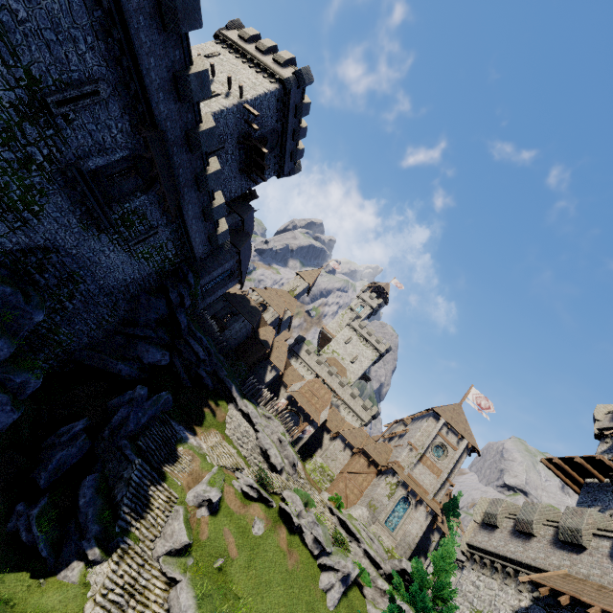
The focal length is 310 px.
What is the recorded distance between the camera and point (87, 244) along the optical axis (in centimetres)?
1878

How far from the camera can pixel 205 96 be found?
55.1ft

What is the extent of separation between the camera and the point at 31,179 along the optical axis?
14.4 metres

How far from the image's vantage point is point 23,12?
35.6ft

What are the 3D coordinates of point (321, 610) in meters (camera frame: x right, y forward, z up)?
(1.03, 21.25, -21.08)

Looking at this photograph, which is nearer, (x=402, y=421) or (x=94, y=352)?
(x=94, y=352)

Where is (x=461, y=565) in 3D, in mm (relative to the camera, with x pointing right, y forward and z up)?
(20156, 39938, -33760)

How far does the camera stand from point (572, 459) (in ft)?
81.4

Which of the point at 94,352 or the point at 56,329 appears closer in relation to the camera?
the point at 56,329

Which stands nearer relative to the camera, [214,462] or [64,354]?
[64,354]

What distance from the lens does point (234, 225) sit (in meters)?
33.1

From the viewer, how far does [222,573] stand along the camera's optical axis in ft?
62.1

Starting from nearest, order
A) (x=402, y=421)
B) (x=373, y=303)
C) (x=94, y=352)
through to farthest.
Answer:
(x=94, y=352) < (x=402, y=421) < (x=373, y=303)

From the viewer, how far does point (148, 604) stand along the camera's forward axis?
15.0 m

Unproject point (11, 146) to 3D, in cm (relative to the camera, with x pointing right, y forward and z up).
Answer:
(-1257, 1304, 683)

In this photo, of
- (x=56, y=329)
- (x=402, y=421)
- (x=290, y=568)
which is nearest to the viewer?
(x=56, y=329)

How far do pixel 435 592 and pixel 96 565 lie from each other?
16.7 metres

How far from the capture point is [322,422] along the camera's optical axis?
43844mm

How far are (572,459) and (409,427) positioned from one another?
18934 millimetres

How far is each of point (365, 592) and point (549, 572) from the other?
58.5 feet

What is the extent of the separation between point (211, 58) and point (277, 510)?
40808 millimetres

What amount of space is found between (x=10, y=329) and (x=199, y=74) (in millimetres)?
16358

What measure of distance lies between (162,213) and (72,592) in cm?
2062
